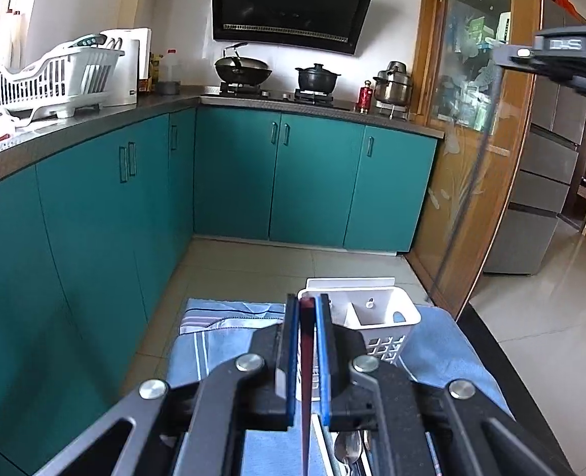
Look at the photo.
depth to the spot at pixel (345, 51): 1.65 m.
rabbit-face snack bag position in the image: Rabbit-face snack bag not visible.
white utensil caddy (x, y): (382, 315)
